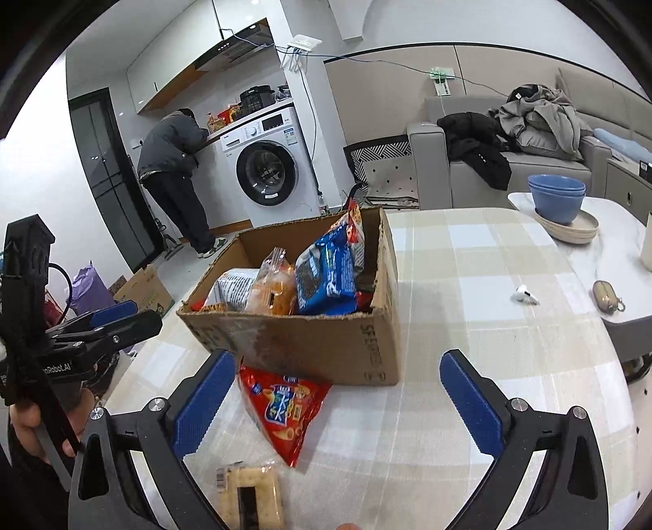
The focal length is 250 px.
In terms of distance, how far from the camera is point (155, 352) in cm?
36.5

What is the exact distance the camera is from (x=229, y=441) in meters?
0.215

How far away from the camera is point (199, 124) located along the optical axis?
2373mm

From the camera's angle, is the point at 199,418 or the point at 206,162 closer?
the point at 199,418

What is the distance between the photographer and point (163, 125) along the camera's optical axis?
4.845 ft

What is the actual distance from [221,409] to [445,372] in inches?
10.51

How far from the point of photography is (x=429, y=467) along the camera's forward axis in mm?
157

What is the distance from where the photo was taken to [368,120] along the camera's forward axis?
2.348 m

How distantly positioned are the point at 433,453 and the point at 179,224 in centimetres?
248.7

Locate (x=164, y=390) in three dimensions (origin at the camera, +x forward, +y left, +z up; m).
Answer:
(0.288, 0.263, -0.164)

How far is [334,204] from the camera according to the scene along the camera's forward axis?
7.052ft

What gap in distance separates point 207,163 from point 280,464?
9.028ft

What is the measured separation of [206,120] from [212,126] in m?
0.559

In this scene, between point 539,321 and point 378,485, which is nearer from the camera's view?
point 378,485

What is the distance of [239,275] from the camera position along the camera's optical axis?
25.6cm

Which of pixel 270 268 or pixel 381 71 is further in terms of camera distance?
pixel 381 71

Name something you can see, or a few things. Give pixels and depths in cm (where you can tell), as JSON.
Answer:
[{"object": "washing machine", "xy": [268, 167], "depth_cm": 207.1}, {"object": "pale cracker pack", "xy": [248, 497]}, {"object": "red snack bag", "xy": [285, 407], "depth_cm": 19.8}, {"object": "cardboard box", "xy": [326, 347], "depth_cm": 19.8}, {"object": "blue Oreo pack", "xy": [326, 273], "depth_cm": 19.4}, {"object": "person", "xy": [175, 175], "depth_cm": 169.1}]

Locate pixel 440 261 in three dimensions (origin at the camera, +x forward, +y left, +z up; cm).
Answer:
(36.8, -16.1, 3.3)
